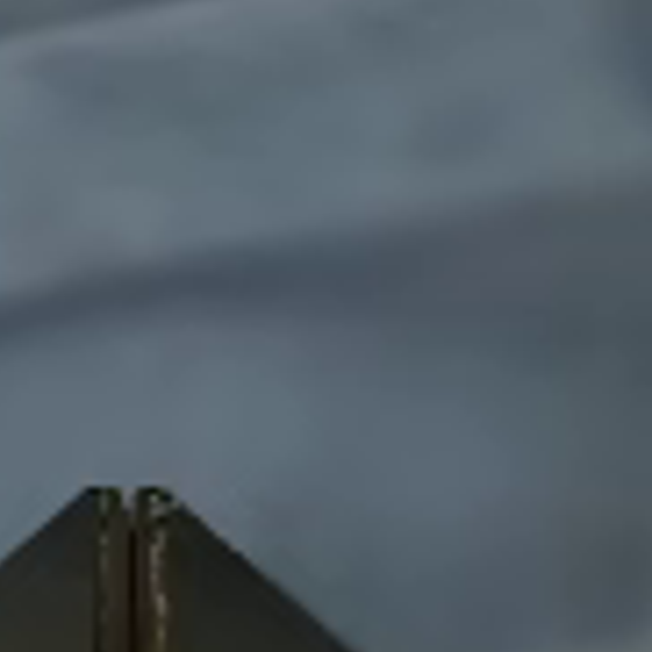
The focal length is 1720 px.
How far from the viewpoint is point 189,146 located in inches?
14.13

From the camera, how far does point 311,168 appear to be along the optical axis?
382 millimetres

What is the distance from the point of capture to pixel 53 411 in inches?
12.99

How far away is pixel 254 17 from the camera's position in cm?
37.4

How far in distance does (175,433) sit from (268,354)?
3.0 cm

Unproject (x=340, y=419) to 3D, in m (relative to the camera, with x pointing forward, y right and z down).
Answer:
(0.382, 0.003, 0.020)

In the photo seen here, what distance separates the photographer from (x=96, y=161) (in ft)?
1.121

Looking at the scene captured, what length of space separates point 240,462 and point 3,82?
0.094 metres

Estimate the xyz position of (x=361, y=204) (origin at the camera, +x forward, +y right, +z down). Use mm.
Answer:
(391, 8, -28)

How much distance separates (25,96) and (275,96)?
2.59 inches

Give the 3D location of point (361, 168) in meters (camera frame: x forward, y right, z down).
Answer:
(0.393, 0.008, -0.036)

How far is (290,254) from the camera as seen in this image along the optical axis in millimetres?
375

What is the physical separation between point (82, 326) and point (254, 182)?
56mm

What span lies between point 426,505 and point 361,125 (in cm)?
8.8

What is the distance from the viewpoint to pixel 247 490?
0.363 meters

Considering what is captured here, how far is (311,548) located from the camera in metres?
0.376

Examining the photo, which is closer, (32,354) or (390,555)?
(32,354)

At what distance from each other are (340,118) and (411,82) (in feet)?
0.085

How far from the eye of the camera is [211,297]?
36.0 centimetres
